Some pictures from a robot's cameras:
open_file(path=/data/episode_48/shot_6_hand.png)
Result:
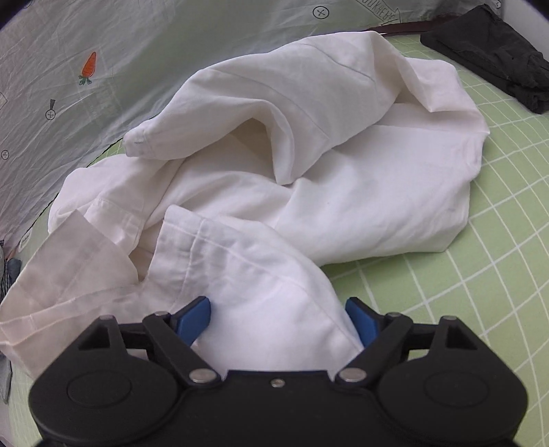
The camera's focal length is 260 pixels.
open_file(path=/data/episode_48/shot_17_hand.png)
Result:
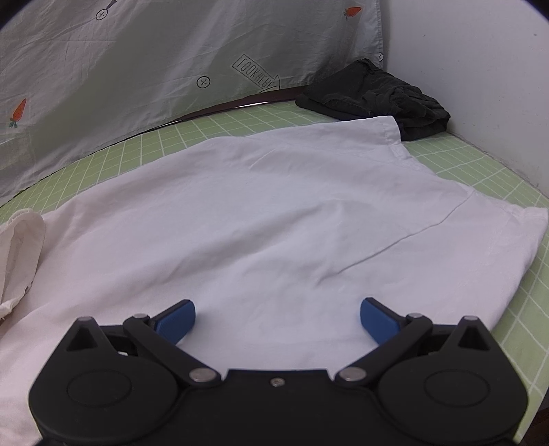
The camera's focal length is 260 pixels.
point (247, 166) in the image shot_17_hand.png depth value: 0.26 meters
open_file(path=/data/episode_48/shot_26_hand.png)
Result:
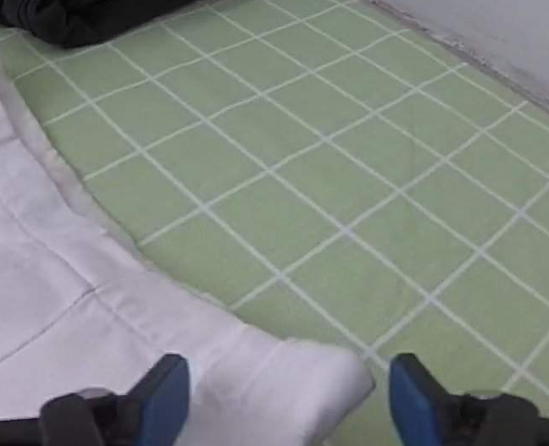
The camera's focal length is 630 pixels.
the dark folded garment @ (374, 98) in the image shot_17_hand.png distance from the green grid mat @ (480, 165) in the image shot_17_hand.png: 0.22 meters
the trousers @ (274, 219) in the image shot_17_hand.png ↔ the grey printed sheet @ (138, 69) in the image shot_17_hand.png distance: 0.45 meters
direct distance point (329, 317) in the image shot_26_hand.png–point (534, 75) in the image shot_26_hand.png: 0.22 meters
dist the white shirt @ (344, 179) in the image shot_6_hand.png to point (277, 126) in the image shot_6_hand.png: 0.07 meters
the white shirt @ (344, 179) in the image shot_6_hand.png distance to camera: 0.19 meters
